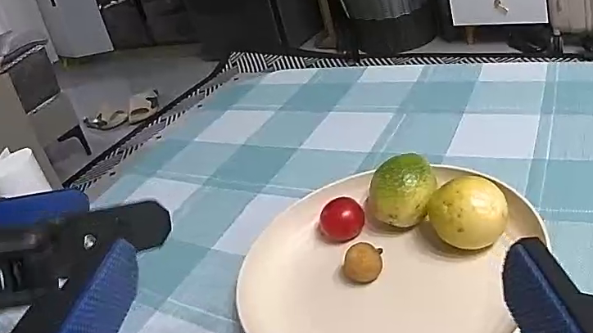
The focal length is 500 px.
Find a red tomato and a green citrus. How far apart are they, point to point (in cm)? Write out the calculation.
Red tomato: pixel (341, 218), depth ≈ 34.7 cm
Green citrus: pixel (403, 191), depth ≈ 33.1 cm
Offset in the image plane ≈ 4.6 cm
Depth offset = 34.7 − 33.1 = 1.6 cm
Straight-line distance = √(offset in the image plane² + depth offset²) = √(4.6² + 1.6²) = 4.9 cm
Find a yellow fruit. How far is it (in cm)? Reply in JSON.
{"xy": [468, 213], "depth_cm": 29.4}
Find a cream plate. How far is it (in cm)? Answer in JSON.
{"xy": [297, 323], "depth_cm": 29.6}
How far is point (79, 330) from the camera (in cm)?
8.4
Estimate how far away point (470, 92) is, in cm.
51.8
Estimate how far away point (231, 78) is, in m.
2.095
